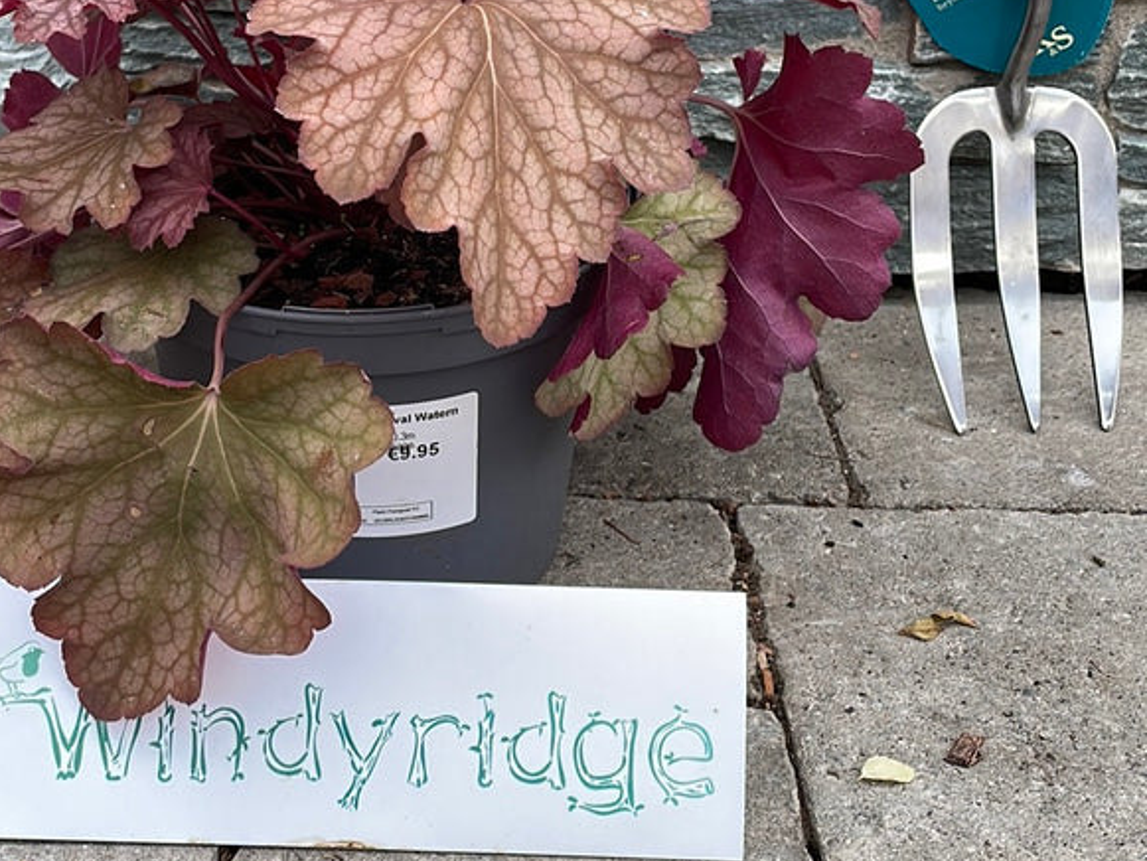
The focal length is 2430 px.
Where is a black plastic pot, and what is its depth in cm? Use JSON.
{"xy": [441, 441], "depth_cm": 71.9}
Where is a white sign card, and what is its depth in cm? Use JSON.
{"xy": [389, 729], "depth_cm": 68.9}
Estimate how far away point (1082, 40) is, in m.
0.89
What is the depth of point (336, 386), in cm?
65.9
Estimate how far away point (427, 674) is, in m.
0.69
